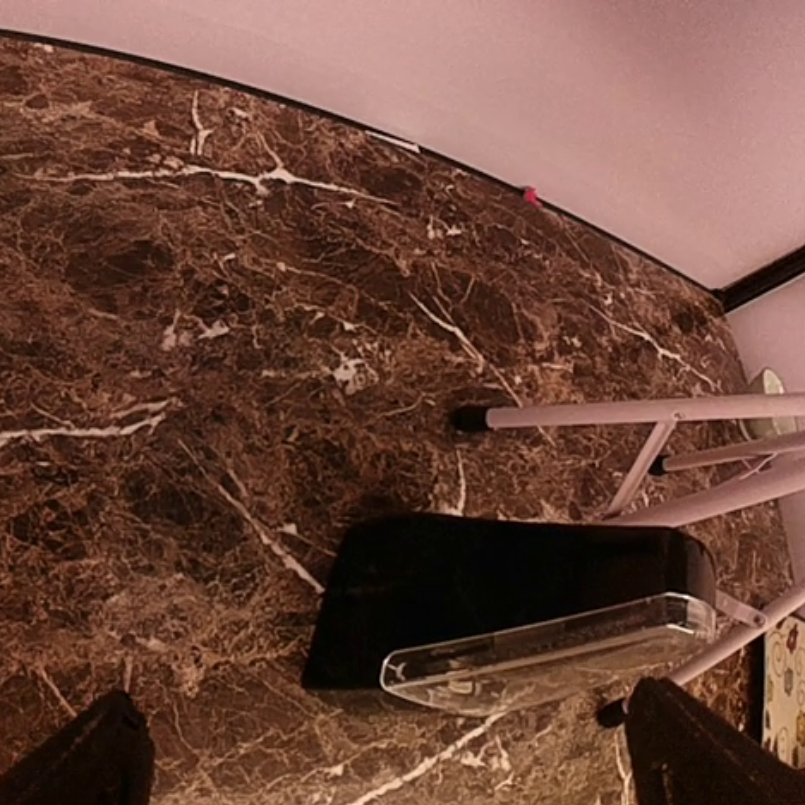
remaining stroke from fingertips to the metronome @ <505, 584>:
5 inches.
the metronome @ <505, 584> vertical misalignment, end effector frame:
Down by 3 inches.
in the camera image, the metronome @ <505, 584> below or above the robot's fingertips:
Above.
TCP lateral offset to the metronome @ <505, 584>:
Right by 2 inches.
